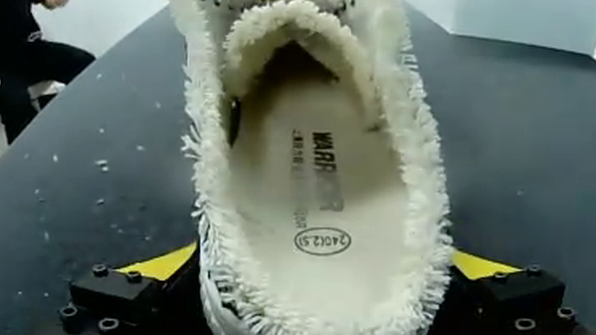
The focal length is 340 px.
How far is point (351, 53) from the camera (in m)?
0.124
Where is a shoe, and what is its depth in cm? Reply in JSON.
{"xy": [313, 141], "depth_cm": 13.8}
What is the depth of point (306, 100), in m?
0.151
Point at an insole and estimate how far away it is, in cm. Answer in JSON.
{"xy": [321, 193], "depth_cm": 11.8}
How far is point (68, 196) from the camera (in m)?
0.135
